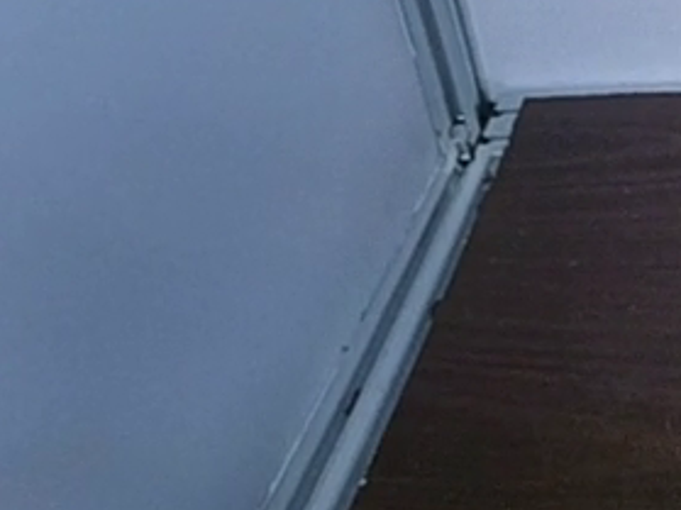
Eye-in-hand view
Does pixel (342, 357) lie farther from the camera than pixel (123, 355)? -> Yes.
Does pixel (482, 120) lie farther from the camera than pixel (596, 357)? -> Yes.
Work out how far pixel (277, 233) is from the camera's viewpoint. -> 34.6 centimeters.
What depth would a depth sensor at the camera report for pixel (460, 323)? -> 34.8 centimeters.
